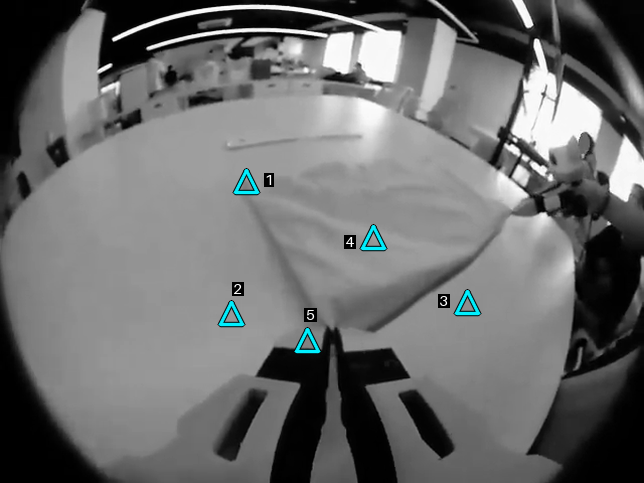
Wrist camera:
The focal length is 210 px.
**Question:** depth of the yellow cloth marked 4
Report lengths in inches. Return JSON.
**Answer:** {"value_in": 7.7}

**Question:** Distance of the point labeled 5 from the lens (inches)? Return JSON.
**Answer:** {"value_in": 3.6}

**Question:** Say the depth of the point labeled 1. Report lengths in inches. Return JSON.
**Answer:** {"value_in": 9.6}

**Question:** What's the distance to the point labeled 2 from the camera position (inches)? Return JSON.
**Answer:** {"value_in": 5.1}

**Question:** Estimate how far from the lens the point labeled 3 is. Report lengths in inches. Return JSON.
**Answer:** {"value_in": 6.3}

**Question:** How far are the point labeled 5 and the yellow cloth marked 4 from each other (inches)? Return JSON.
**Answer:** {"value_in": 5.0}

